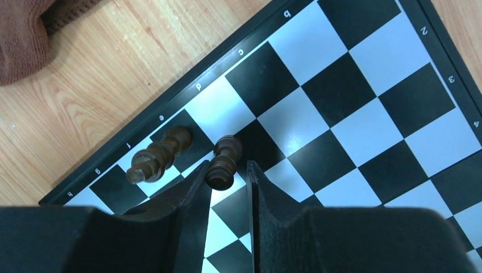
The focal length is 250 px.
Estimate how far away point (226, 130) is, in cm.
15.2
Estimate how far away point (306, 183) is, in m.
0.16
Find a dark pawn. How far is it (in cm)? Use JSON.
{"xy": [228, 148], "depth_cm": 13.9}
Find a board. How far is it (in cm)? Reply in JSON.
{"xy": [335, 85], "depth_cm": 13.9}
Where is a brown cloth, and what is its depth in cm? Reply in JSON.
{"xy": [32, 18], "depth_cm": 13.1}
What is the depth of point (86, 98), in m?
0.17
